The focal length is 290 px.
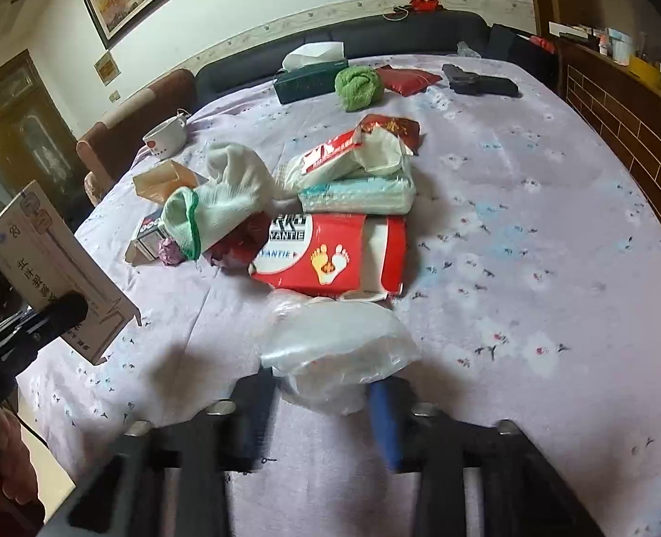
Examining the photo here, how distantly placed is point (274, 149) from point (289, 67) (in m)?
0.27

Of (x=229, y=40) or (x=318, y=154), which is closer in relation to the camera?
(x=318, y=154)

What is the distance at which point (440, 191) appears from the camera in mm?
220

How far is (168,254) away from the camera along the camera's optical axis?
0.23m

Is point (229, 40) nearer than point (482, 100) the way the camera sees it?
No

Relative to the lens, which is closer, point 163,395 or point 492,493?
point 492,493

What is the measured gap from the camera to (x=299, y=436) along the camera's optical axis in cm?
12.9

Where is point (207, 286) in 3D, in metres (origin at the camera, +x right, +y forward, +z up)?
(-0.098, 0.215, -0.014)

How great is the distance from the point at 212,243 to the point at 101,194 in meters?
1.80

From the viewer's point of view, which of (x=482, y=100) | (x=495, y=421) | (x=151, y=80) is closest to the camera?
(x=495, y=421)

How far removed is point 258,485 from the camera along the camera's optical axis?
0.372 ft

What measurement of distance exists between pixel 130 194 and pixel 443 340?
1.770 feet

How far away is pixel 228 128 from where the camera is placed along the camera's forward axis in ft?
1.56

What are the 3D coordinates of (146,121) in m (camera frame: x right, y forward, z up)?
(-1.122, 1.334, 0.928)

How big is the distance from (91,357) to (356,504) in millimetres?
171

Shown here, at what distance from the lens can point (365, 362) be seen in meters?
0.10

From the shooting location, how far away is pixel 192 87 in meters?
1.57

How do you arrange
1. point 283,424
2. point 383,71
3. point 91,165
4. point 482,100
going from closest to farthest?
point 283,424 < point 482,100 < point 383,71 < point 91,165

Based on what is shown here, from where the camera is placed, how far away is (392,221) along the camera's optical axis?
0.598 ft

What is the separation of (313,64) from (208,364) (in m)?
0.53

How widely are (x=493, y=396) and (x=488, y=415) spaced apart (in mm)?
10

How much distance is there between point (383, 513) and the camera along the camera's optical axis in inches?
3.71

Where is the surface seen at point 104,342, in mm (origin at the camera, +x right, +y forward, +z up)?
(-139, 132, -44)
